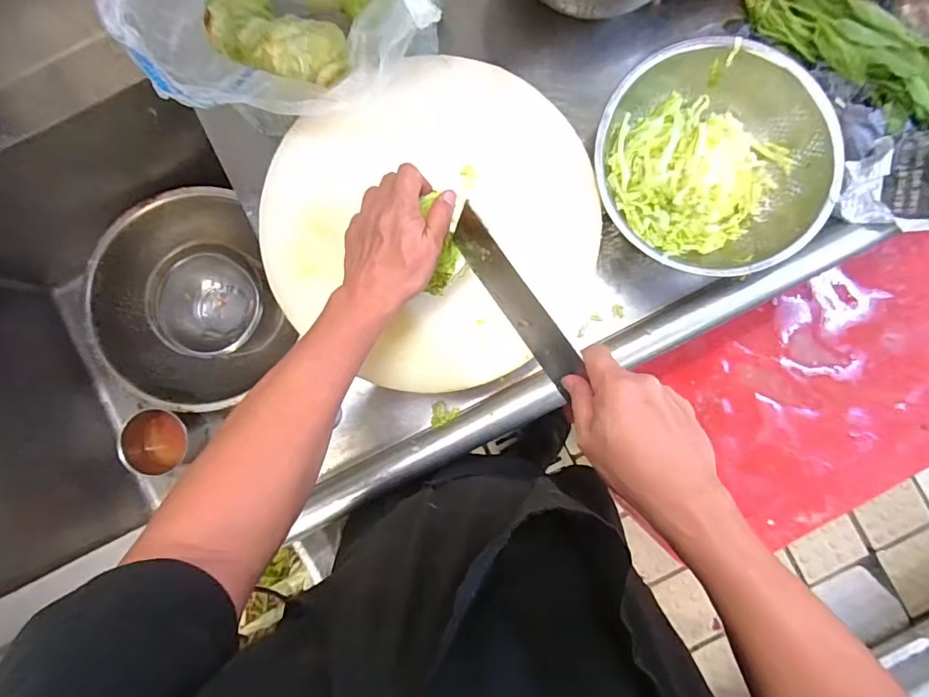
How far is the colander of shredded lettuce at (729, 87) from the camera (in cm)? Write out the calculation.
Edges: (593, 156), (844, 156)
Real size ≈ 28.7 cm
Apparent size = 844 - 593 = 251 px
Focal length ≈ 500 px
Depth = focal length × real size / apparent size = 500 × 28.7 / 251 = 57.2 cm
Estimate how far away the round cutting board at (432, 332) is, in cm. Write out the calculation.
Edges: (259, 224), (601, 224)
Real size ≈ 35.9 cm
Apparent size = 601 - 259 = 342 px
Depth = focal length × real size / apparent size = 500 × 35.9 / 342 = 52.5 cm
